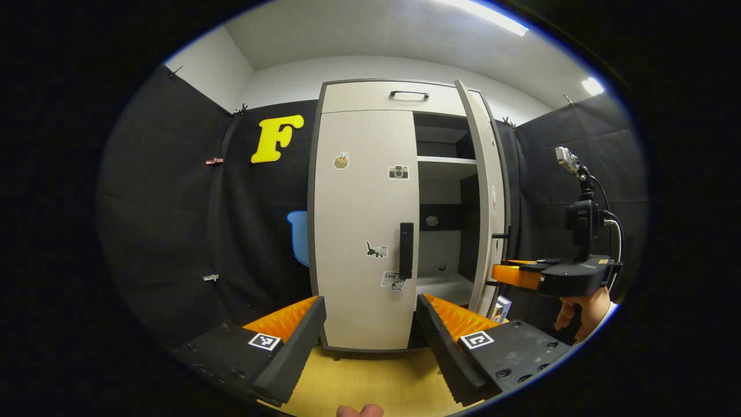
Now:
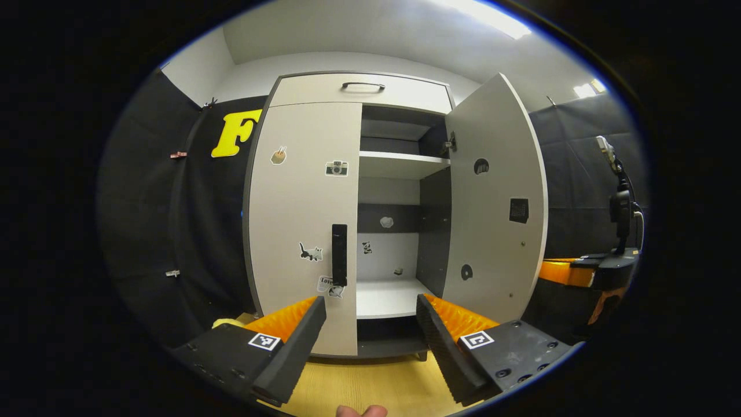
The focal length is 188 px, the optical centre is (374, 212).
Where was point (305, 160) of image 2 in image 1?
[368, 165]
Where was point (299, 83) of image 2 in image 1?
[346, 90]
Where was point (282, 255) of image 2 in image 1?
[348, 253]
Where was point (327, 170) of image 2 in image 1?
[390, 174]
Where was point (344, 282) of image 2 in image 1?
[409, 276]
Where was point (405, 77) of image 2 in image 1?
[443, 85]
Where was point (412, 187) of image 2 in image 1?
[453, 188]
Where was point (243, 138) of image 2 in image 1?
[283, 143]
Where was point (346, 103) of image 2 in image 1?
[398, 111]
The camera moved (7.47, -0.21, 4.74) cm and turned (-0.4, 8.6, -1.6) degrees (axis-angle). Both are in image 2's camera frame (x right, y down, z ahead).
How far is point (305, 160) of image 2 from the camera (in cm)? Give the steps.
Same point in image 1: (368, 165)
Lens distortion: too large to triangulate
Estimated depth ≈ 37.5 cm
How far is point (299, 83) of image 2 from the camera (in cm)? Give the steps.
Same point in image 1: (346, 90)
Lens distortion: too large to triangulate
Estimated depth ≈ 37.1 cm
